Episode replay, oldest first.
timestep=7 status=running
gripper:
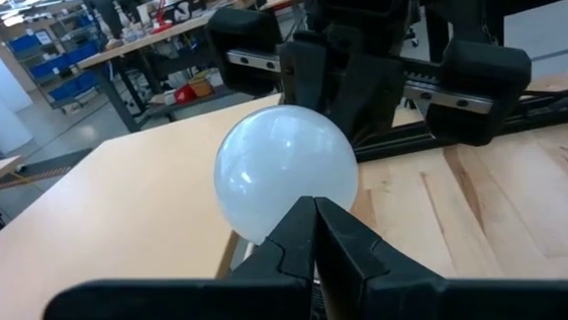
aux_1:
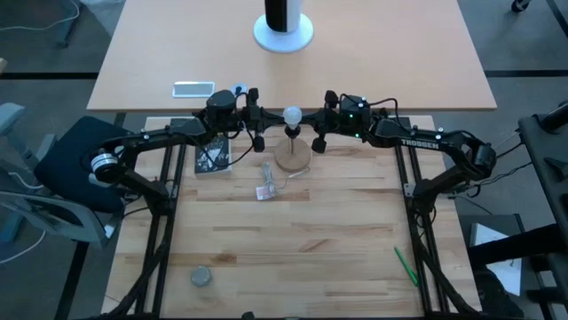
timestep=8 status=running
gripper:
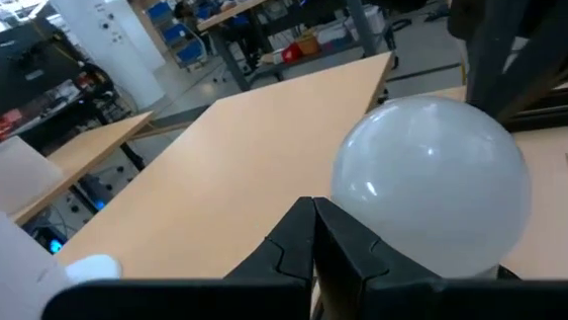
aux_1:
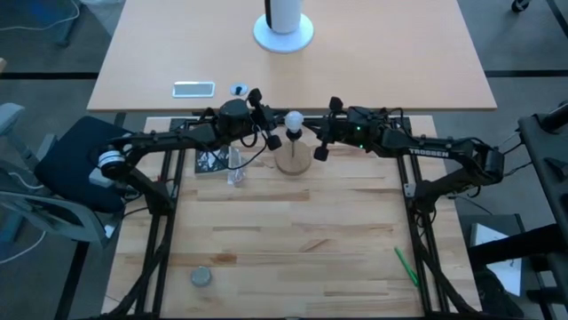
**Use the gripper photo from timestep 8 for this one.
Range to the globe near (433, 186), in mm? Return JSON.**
{"estimate_mm": 97}

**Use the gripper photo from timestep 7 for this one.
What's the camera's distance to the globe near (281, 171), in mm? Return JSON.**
{"estimate_mm": 128}

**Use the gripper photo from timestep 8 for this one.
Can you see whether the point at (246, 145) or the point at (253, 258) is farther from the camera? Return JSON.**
{"estimate": "point at (246, 145)"}

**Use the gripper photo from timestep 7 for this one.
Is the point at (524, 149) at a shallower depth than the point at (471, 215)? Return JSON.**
{"estimate": false}

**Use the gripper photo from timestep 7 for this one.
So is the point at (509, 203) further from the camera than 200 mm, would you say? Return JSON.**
{"estimate": true}

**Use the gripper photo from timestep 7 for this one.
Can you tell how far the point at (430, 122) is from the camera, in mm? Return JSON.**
{"estimate_mm": 207}

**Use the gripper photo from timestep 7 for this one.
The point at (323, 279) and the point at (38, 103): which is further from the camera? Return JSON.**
{"estimate": "point at (38, 103)"}

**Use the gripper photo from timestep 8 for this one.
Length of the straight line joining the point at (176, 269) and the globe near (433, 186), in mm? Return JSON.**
{"estimate_mm": 556}

